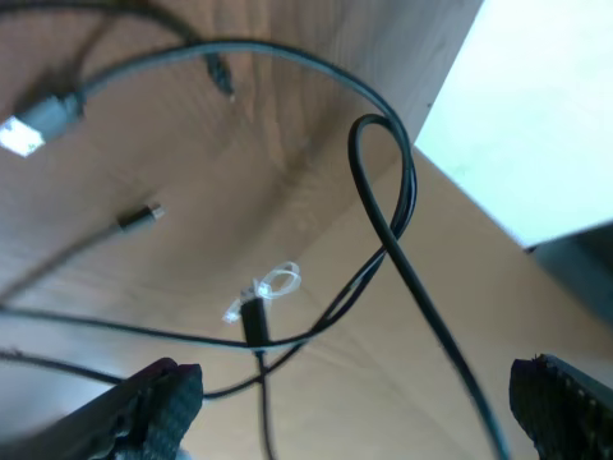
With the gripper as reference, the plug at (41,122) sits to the left.
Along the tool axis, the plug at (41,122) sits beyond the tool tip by 10 cm.
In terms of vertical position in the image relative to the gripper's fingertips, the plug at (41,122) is further up.
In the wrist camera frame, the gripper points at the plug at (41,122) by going up.
